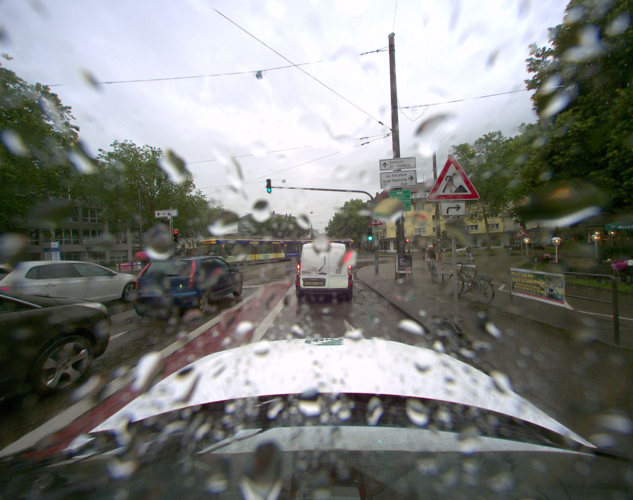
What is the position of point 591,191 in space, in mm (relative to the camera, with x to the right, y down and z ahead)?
(15909, -3322, 13918)

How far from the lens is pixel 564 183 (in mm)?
15014

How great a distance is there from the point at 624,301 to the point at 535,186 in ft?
40.2

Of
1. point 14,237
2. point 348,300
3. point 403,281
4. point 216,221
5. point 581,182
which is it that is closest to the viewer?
point 348,300

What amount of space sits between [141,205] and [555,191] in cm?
5461

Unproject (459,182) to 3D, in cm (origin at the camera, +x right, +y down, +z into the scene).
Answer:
(224, -105, 382)

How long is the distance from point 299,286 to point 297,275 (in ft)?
1.13

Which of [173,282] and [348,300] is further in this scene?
[348,300]

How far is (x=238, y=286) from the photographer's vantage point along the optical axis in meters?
8.38

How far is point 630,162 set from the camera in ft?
37.9

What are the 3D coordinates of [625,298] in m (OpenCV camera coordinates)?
(10.29, 1.67, 7.99)

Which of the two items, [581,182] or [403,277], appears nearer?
[403,277]

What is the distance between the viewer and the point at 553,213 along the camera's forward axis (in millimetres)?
15866

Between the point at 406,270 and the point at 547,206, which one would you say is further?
the point at 547,206

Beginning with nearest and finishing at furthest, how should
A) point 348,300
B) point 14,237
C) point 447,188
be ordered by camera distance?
1. point 447,188
2. point 348,300
3. point 14,237

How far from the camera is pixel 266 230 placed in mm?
77008

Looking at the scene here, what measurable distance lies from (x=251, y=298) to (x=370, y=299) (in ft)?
12.4

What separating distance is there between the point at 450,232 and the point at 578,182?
40058 millimetres

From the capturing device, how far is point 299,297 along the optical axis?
692 centimetres

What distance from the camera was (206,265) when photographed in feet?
19.2

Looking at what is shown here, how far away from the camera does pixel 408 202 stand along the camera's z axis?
11.4 m

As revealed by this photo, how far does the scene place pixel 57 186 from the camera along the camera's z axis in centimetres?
2832

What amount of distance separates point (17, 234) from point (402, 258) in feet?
167
